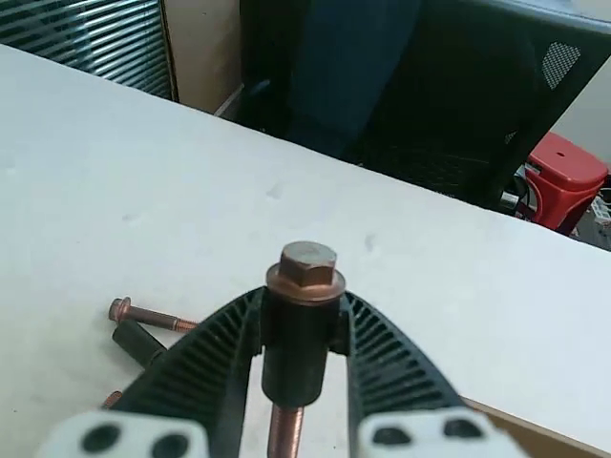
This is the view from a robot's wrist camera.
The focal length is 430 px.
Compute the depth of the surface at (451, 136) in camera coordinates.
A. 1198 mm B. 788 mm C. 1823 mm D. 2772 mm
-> B
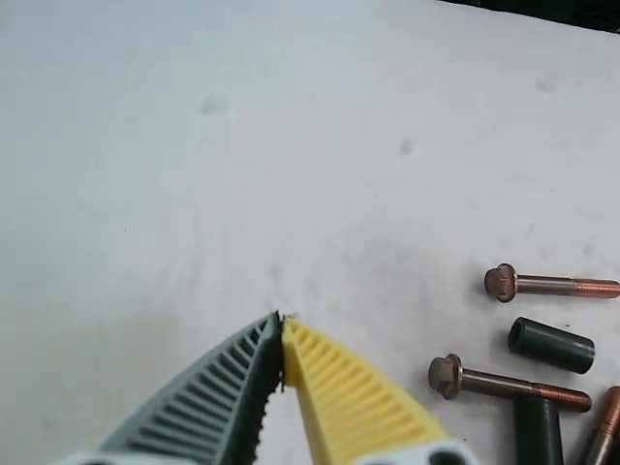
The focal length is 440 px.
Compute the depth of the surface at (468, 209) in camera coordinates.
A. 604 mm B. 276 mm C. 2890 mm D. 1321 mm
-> B
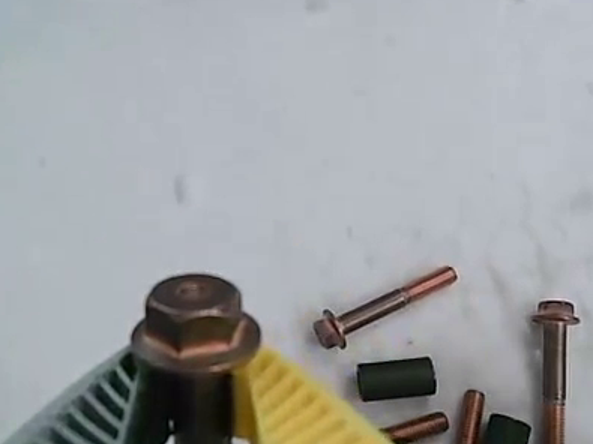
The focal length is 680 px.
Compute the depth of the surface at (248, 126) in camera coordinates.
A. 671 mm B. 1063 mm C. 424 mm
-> C
